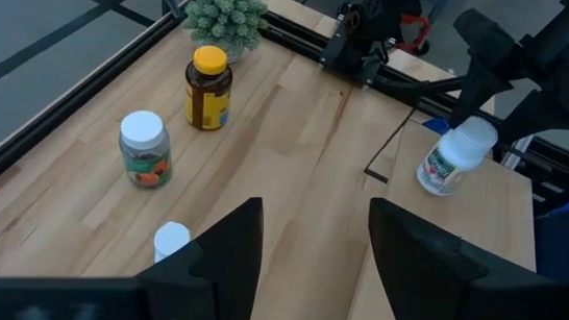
[request] Find the depth of the surface at 140,89. [cm] Leave out the unit.
[reply] 60.1
[request] Checking: how far is the surface at 519,32 from the surface at 227,180 in cm? Leave out the unit.
[reply] 336.6
[request] If I drew a straight line from the surface at 462,143 to the surface at 233,152, how long would it be in cm? Leave out the unit.
[reply] 34.8
